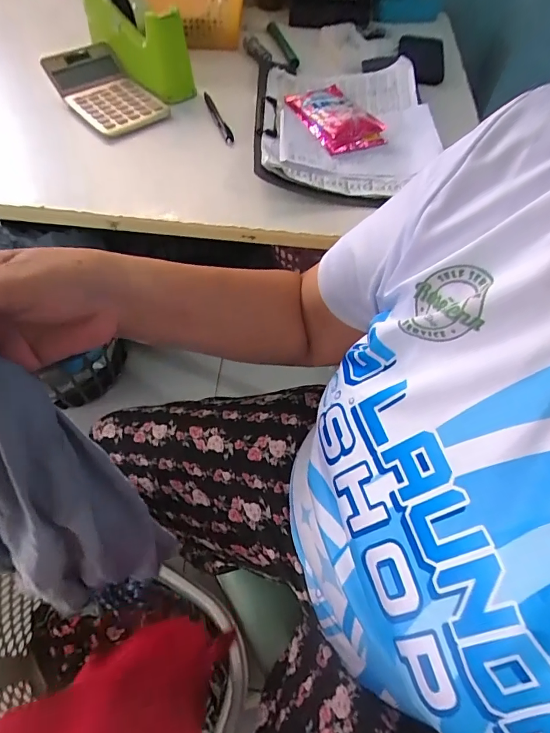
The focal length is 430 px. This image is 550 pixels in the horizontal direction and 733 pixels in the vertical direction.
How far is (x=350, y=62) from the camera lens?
2.645 ft

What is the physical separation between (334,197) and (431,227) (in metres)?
0.303

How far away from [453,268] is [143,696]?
1.240ft

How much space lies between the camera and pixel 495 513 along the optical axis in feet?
0.729

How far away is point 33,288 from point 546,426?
0.283m

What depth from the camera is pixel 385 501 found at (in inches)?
10.67

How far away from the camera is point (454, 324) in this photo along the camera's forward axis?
240mm

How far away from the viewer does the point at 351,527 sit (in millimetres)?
288

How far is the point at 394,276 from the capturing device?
292 mm

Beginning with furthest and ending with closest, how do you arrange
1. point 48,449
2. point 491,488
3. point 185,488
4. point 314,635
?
point 185,488 → point 314,635 → point 48,449 → point 491,488

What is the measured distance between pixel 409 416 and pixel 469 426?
1.42 inches

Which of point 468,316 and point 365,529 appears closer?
point 468,316

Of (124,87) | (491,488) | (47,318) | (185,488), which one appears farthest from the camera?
(124,87)

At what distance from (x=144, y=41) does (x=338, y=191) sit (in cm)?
37.9

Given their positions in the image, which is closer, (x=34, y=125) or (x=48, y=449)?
(x=48, y=449)

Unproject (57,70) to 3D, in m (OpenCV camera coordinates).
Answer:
(-0.321, -0.436, 0.639)

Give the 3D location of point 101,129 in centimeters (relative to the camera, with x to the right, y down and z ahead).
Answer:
(-23.3, -32.0, 58.4)

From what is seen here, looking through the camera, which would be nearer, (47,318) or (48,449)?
(47,318)

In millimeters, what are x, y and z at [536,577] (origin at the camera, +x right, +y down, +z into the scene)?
(122, 98, 202)

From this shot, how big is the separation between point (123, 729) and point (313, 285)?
0.388 metres

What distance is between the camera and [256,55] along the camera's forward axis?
81.3 cm

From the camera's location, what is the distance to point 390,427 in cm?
27.2

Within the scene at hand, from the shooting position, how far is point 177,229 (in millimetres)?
507
